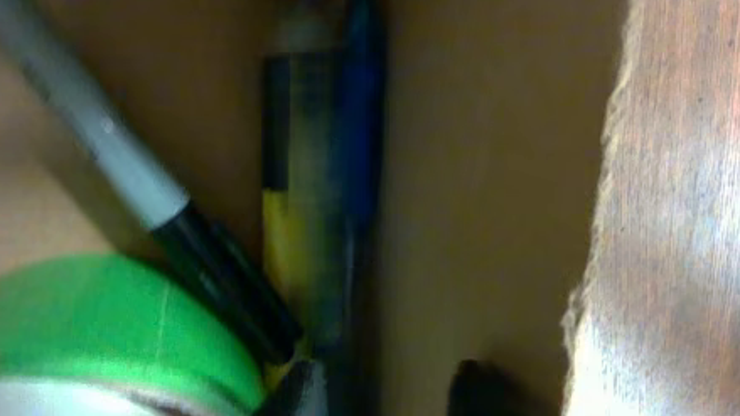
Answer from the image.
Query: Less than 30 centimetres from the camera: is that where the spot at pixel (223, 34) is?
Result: yes
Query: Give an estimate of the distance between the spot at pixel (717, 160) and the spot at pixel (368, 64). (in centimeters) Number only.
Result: 15.3
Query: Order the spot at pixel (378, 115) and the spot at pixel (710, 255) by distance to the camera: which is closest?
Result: spot at pixel (378, 115)
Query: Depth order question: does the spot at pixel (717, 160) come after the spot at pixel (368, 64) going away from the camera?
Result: yes
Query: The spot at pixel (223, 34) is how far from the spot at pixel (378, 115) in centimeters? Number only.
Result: 4.4
